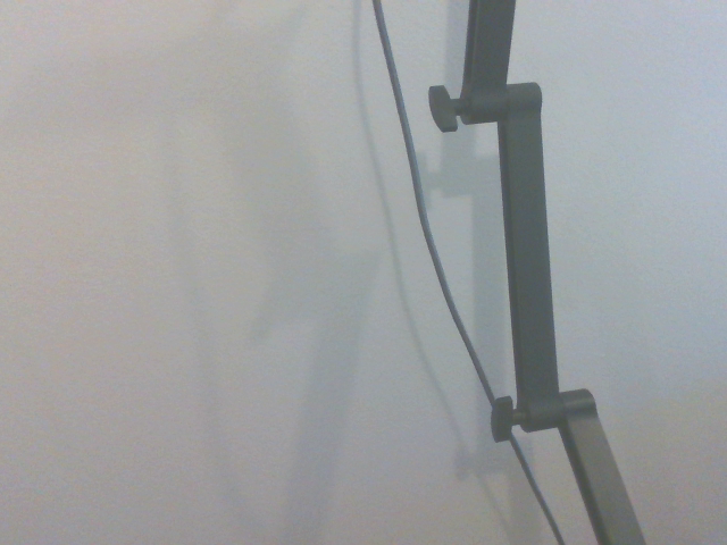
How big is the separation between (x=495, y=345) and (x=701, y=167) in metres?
0.258

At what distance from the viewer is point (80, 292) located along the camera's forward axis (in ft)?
1.903

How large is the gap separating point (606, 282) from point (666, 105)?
173 millimetres

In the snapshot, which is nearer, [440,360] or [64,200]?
[64,200]

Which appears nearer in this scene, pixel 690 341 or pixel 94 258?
pixel 94 258

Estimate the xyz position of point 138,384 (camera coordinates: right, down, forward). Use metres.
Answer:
(-0.196, 0.092, 0.610)

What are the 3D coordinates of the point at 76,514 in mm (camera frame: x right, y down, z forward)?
(-257, 213, 629)

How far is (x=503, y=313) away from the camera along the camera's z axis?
664 millimetres

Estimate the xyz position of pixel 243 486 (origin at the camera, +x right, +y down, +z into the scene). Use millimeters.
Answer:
(-111, 196, 657)

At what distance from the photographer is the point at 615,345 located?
69.6 centimetres

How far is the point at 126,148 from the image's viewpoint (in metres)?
0.560

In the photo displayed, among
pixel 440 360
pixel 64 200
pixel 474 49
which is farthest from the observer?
pixel 440 360

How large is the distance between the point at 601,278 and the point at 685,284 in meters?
0.091

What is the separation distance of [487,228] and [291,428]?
0.866 ft

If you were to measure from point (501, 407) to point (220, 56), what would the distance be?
0.354m

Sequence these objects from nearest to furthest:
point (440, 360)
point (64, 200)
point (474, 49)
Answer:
point (474, 49) → point (64, 200) → point (440, 360)

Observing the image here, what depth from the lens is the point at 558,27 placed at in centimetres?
60.5

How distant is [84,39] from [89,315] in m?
0.223

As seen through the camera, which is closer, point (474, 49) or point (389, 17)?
point (474, 49)

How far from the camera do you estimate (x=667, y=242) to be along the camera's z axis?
67.6cm

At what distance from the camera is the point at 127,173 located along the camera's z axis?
56.5cm

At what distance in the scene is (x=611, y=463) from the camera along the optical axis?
496 mm

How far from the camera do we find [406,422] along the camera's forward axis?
67.6cm
